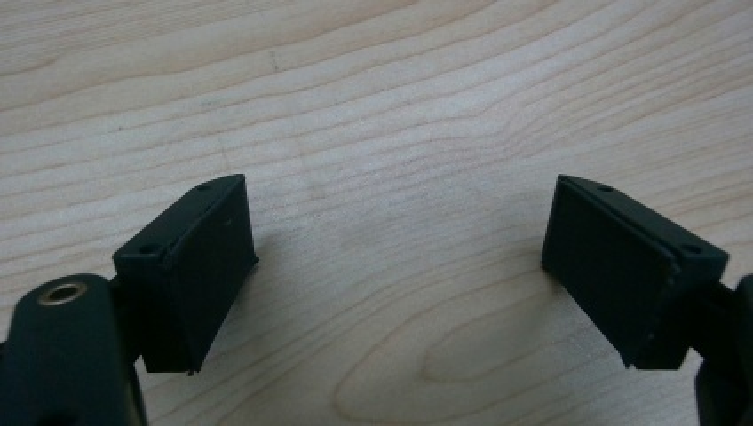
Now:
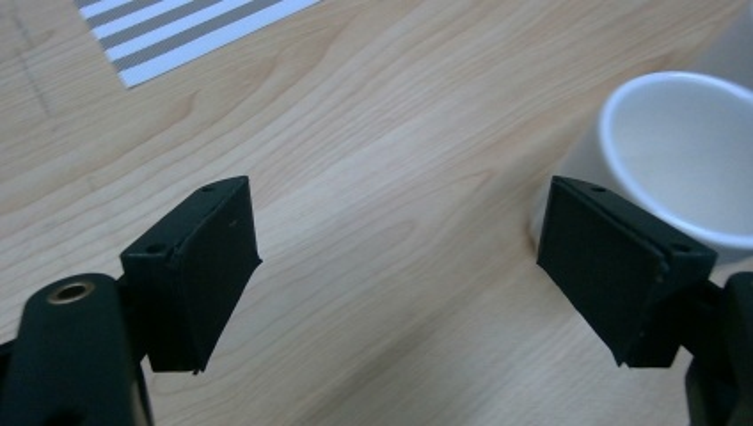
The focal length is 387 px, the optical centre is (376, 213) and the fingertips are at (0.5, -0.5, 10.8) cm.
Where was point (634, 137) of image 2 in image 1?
out of view
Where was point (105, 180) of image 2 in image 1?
[295, 62]
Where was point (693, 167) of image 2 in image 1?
out of view
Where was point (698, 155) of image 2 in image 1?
out of view
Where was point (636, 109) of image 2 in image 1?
out of view
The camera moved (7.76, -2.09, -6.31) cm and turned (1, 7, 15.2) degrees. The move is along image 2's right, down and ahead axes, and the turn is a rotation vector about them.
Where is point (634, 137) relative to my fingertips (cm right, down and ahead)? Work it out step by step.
In image 1: out of view, so can't triangulate
Depth by eye ≈ 13.1 cm
Right of the camera = (x - centre x) × depth / focal length = (634 - 376) × 13.1 / 387 = 8.7 cm
Down from the camera = (y - centre y) × depth / focal length = (137 - 213) × 13.1 / 387 = -2.6 cm
From the fingertips = (right, down, depth) - fingertips = (8.7, -2.6, 13.1) - (0.5, -0.5, 10.8) = (8.2, -2.1, 2.3) cm
Between the fingers? no
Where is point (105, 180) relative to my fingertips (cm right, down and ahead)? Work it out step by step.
In image 1: (295, 62)
Lens distortion: small
Without the rotation = (295, 62) rotated by (-1, -7, -15.2) degrees = (208, 97)
Disparity in x = 208 - 105 = 103 px
Pixels from centre = 208 - 376 = -168 px
Depth = (focal length × move right - pixels from centre × move ahead) / disparity = (387 × 7.76 - (-168) × (-6.31)) / 103 = (3003.12 - 1060.08) / 103 = 1943.04 / 103 = 18.9 cm
Right of the camera = (x - centre x) × depth / focal length = (105 - 376) × 18.9 / 387 = -13.2 cm
Down from the camera = (y - centre y) × depth / focal length = (180 - 213) × 18.9 / 387 = -1.6 cm
From the fingertips = (right, down, depth) - fingertips = (-13.2, -1.6, 18.9) - (0.5, -0.5, 10.8) = (-13.7, -1.1, 8.1) cm
Between the fingers? no
